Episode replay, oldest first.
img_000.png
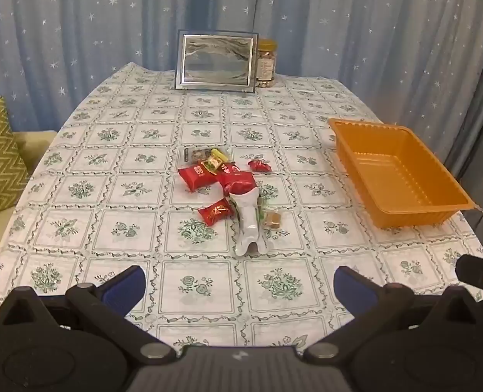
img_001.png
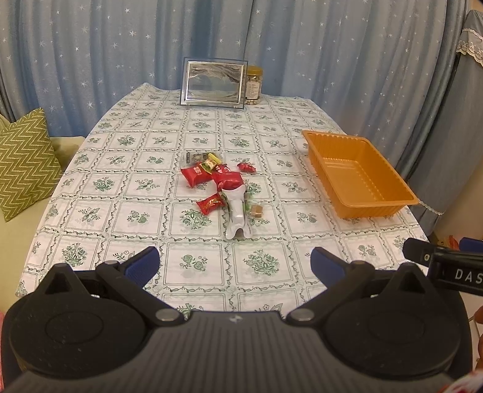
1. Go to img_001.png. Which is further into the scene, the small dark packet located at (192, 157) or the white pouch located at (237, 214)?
small dark packet
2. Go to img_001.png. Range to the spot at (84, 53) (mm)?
679
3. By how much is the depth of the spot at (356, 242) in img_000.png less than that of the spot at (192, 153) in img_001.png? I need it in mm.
105
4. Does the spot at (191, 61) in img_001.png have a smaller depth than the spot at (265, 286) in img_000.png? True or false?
False
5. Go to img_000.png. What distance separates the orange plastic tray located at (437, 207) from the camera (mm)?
368
